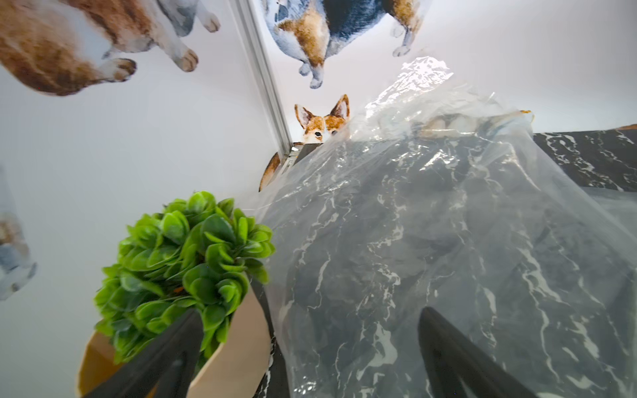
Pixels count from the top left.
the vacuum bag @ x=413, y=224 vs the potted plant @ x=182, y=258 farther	the vacuum bag
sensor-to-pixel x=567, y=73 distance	377 mm
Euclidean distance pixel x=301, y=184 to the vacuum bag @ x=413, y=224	244 mm
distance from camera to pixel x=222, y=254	176 mm
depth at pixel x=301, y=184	498 mm
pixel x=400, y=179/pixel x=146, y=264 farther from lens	pixel x=400, y=179
